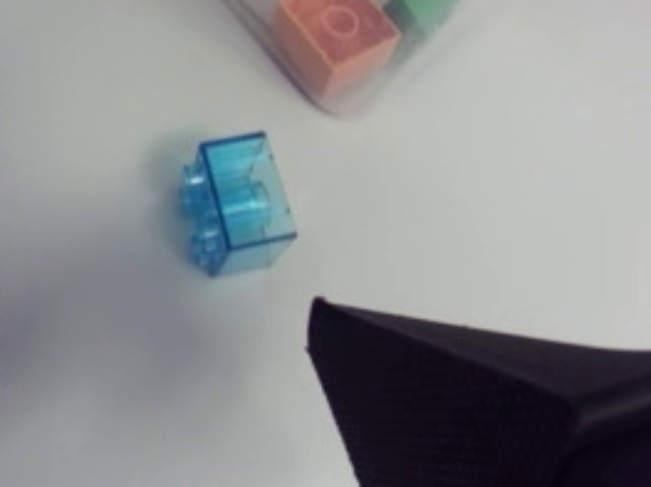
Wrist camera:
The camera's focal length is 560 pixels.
Farther one, the spot at (x=179, y=431) or the spot at (x=429, y=87)? Answer: Of the spot at (x=179, y=431) and the spot at (x=429, y=87), the one with the larger depth is the spot at (x=429, y=87).
The spot at (x=508, y=1) is less than 400 millimetres from camera, true? (Y/N) Answer: Y.
Q: distance between the spot at (x=508, y=1) and the spot at (x=73, y=196)? A rough figure will do. Answer: The actual distance between the spot at (x=508, y=1) and the spot at (x=73, y=196) is close to 220 millimetres.
Work out which of the spot at (x=283, y=253) and the spot at (x=543, y=102) is closer to the camera. Answer: Measured from the camera, the closer of the spot at (x=283, y=253) and the spot at (x=543, y=102) is the spot at (x=283, y=253).
Quick one: depth of the spot at (x=73, y=196)? A rough figure will do. Answer: The camera sees the spot at (x=73, y=196) at a depth of 159 millimetres.
